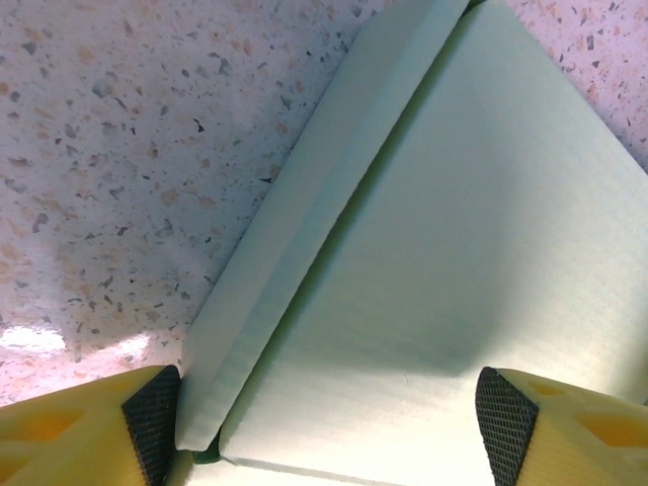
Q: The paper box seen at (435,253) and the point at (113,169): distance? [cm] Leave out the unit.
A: 7.7
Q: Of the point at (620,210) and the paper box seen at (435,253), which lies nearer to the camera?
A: paper box seen at (435,253)
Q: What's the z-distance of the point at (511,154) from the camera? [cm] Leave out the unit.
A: 8.6
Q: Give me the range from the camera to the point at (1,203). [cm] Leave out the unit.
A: 8.7
